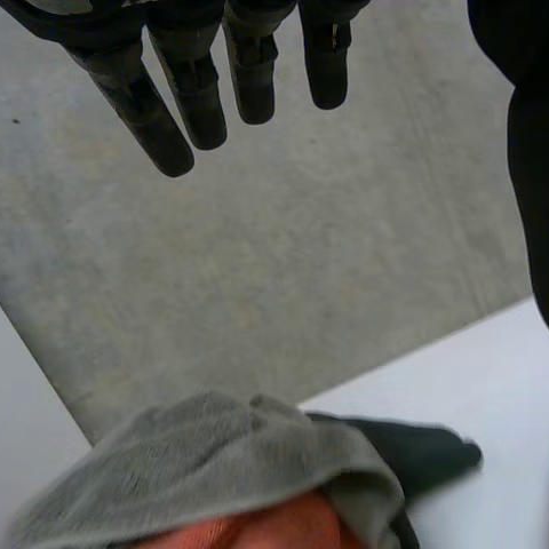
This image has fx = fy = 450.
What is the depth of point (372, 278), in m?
0.609
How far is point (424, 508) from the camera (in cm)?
35.7
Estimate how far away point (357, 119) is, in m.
0.563
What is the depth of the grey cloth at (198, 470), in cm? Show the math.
Real size ≈ 20.0 cm
Edge pixels: (70, 470), (390, 470)
Size in pixels = 390 - 70 = 320 px
Distance = focal length * real size / size in pixels = 450 * 20.0 / 320 = 28.1 cm
